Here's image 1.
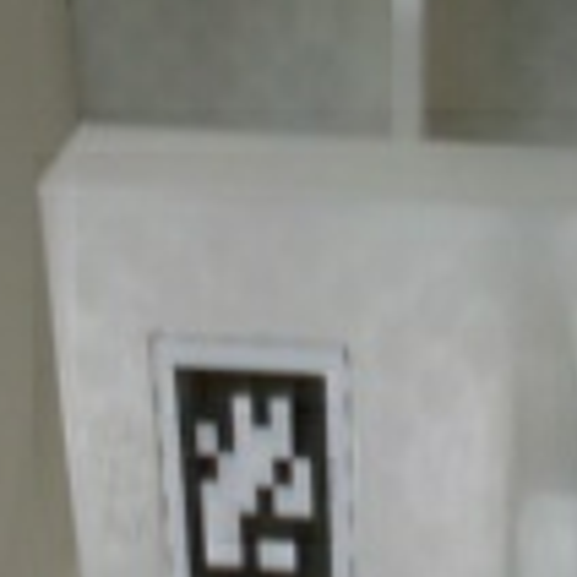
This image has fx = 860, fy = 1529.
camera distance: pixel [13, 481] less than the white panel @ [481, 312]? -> no
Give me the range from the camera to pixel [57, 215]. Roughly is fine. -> 5 inches
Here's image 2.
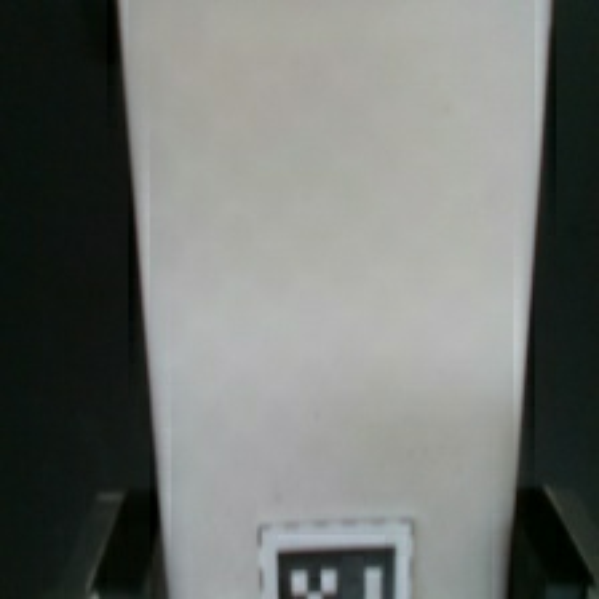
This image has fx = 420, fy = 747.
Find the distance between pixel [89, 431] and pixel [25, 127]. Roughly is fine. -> 4 inches
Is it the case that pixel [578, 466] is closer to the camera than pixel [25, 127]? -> no
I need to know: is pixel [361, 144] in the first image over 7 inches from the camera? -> no
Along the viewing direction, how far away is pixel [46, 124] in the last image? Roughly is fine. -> 8 inches
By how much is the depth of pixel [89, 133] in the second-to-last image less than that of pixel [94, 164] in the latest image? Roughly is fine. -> 4 inches
